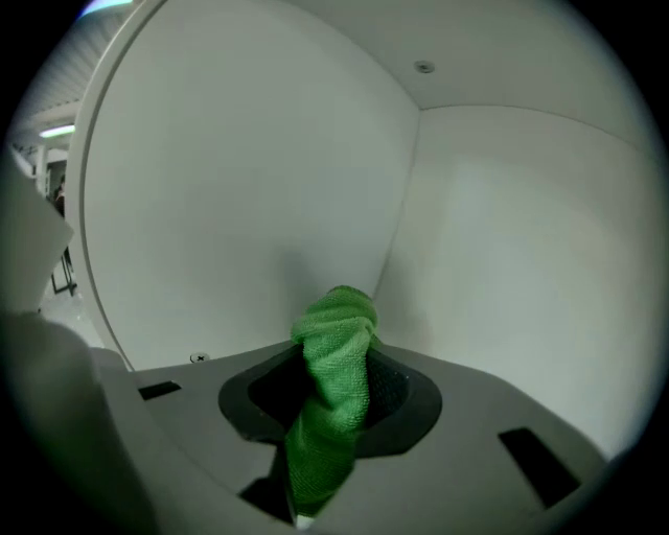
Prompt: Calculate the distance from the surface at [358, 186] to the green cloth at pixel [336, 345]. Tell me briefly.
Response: Just about 13 cm.

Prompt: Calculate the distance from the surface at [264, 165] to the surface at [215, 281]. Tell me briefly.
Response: Just about 8 cm.

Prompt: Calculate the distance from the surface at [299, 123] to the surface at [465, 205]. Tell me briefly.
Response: Just about 16 cm.

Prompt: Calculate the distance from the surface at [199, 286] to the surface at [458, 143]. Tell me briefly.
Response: Just about 25 cm.

